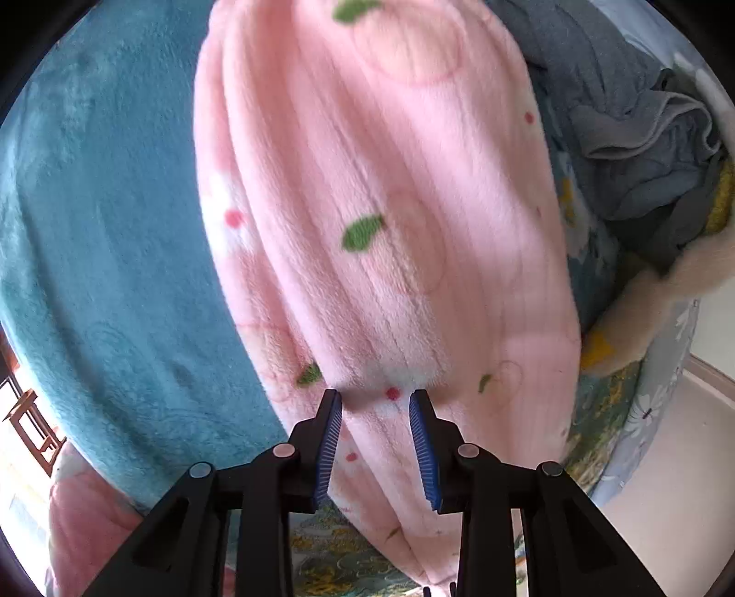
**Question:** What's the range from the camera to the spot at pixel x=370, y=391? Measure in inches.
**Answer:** Around 5.1 in.

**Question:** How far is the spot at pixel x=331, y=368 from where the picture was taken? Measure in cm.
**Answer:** Approximately 12.2 cm.

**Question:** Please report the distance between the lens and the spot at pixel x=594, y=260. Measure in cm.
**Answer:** Looks like 22.0 cm.

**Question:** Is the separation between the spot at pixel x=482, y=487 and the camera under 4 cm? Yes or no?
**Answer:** No

